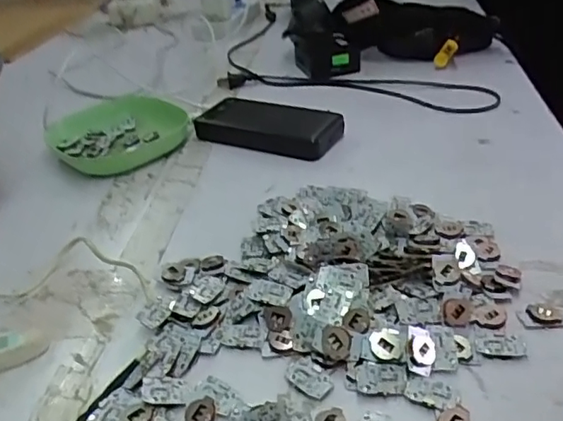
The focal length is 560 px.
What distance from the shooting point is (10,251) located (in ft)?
1.66

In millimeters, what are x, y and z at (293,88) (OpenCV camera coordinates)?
(16, -164, 757)

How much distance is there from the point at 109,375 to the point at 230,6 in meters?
0.80

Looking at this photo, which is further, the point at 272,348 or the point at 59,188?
the point at 59,188

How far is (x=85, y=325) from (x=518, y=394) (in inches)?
11.42

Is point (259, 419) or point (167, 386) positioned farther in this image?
point (167, 386)

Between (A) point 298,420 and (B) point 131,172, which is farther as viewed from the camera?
(B) point 131,172

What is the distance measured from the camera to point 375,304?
14.50 inches

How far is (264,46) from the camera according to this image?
2.860ft

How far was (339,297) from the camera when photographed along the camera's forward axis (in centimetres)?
36.7

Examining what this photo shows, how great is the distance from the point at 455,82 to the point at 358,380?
49.6cm

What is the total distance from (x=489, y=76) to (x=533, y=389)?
0.49m

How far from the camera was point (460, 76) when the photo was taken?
731 millimetres

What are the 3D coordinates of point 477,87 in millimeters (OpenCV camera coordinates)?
(239, -150, 688)

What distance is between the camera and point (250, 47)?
88.5cm

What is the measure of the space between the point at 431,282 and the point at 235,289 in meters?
0.14

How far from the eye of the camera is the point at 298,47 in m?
0.81

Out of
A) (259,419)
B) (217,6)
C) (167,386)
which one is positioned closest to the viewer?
(259,419)

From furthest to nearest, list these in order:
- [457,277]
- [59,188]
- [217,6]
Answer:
[217,6] > [59,188] > [457,277]

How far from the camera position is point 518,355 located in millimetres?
343

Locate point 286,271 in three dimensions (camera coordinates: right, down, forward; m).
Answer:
(0.003, 0.044, 0.403)

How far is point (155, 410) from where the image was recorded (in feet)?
1.08

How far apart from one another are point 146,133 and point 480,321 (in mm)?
445
